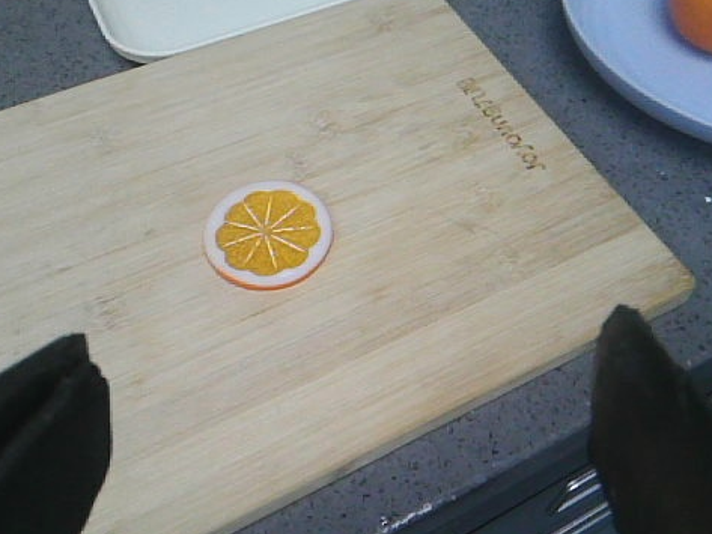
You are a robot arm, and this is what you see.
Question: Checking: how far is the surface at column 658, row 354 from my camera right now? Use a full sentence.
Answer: The camera is separated from the surface at column 658, row 354 by 9 centimeters.

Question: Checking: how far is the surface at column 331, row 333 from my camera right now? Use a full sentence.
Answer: The camera is separated from the surface at column 331, row 333 by 31 centimeters.

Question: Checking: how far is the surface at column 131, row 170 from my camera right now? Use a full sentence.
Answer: The camera is separated from the surface at column 131, row 170 by 35 centimeters.

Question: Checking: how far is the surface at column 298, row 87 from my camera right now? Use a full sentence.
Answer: The camera is separated from the surface at column 298, row 87 by 38 centimeters.

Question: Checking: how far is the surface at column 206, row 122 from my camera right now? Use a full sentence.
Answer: The camera is separated from the surface at column 206, row 122 by 37 centimeters.

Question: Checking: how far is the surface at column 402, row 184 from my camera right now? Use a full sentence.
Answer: The camera is separated from the surface at column 402, row 184 by 35 centimeters.

